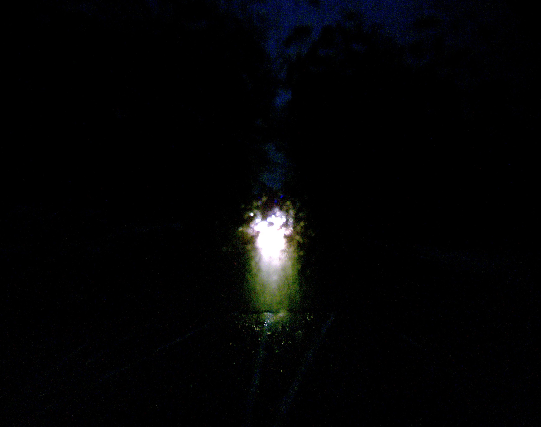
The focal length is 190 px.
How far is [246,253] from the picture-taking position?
331 inches

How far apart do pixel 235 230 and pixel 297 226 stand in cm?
1171

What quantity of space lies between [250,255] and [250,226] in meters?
17.7

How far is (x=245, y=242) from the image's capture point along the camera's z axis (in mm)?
11813

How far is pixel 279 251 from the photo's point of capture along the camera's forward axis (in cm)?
881

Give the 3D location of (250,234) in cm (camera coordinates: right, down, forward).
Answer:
(-175, 158, 1592)

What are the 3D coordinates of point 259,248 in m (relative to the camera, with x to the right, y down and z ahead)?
(-0.63, 1.66, 9.67)

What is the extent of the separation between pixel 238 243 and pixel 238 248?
1.10 metres

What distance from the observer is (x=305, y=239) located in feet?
41.4

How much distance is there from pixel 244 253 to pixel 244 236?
18.1ft

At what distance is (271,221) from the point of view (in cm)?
1918

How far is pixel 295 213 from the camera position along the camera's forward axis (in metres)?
71.6

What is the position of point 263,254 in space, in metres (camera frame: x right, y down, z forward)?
(-0.36, 1.64, 8.05)

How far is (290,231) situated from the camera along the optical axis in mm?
18588

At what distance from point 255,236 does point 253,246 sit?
15.9 feet

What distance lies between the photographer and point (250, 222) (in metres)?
27.3

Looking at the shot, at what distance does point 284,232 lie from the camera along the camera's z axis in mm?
17577
